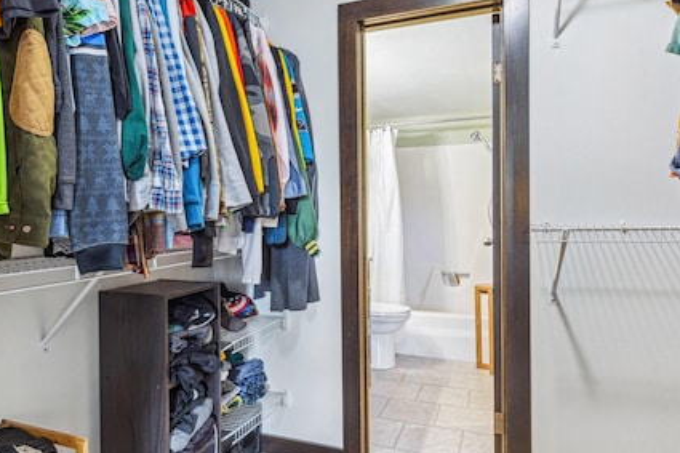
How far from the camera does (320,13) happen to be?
2.10 m

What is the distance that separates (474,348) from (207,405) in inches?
97.2

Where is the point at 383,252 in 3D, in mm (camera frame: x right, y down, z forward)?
(376, 227, 4284)

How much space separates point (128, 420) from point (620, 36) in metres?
2.12

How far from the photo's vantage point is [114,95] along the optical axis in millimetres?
1010

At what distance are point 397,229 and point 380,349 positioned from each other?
3.91 feet

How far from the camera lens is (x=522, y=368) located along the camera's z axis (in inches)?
72.6

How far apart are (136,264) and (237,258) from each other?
1.11 meters

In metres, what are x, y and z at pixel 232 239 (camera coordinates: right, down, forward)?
(-0.40, 0.05, 1.76)

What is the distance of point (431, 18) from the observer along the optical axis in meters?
1.98

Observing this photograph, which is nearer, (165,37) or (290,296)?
(165,37)

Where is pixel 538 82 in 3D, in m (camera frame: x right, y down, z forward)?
(0.74, -0.54, 1.80)

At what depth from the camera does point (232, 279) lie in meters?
2.29

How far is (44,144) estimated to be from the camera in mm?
845

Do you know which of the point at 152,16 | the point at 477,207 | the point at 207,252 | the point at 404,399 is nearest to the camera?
the point at 152,16

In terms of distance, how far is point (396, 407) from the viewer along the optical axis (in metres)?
2.82

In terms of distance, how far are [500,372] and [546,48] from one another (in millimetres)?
1300

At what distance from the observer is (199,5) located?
1448 mm

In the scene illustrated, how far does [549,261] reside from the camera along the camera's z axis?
1811 mm

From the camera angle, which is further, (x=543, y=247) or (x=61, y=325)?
(x=543, y=247)

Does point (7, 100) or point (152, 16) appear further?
point (152, 16)

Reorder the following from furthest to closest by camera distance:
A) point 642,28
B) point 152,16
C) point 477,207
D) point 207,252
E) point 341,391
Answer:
point 477,207
point 341,391
point 642,28
point 207,252
point 152,16

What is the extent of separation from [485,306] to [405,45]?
85.1 inches
